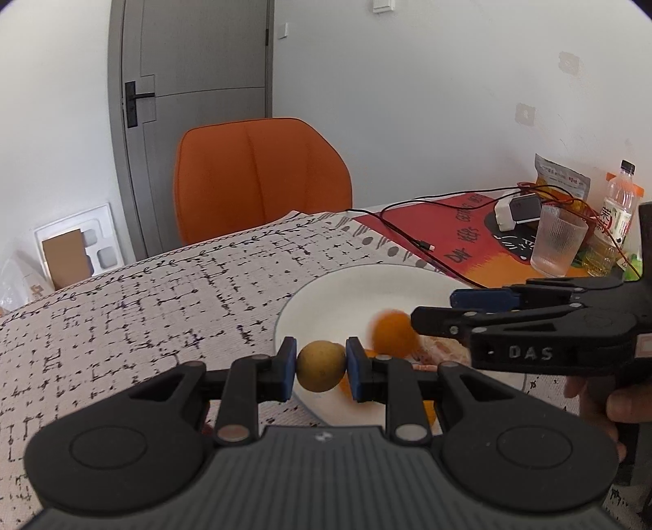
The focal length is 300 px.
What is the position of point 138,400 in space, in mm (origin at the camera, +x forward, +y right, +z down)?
(63, -48, 33)

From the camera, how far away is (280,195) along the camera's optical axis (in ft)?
2.511

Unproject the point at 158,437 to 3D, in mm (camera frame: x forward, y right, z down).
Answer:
(52, -36, 36)

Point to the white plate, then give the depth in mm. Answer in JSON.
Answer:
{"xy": [346, 285], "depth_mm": 296}

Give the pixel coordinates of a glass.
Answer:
(557, 241)

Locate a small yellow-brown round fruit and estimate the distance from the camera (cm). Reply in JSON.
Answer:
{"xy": [320, 366], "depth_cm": 12.2}

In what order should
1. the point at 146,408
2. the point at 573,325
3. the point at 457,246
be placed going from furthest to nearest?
the point at 457,246 > the point at 573,325 > the point at 146,408

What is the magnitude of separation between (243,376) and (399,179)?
1.036m

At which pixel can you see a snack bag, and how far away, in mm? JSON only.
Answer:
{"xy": [562, 179], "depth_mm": 483}

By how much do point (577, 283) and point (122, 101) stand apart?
5.426ft

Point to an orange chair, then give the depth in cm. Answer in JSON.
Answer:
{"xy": [260, 179], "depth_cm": 73.6}

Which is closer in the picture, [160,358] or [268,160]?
[160,358]

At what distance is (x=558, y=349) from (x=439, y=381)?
0.060 m

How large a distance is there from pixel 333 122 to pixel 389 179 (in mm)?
384

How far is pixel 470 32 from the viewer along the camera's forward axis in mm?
574

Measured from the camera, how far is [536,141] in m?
0.574

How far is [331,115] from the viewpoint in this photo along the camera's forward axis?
1179 millimetres

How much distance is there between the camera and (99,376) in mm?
206

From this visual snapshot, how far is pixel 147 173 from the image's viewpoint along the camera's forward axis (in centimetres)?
129.0

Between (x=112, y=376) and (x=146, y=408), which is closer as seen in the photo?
(x=146, y=408)

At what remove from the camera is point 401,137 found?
0.939 meters

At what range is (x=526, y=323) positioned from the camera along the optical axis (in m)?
0.119

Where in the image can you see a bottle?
(617,204)
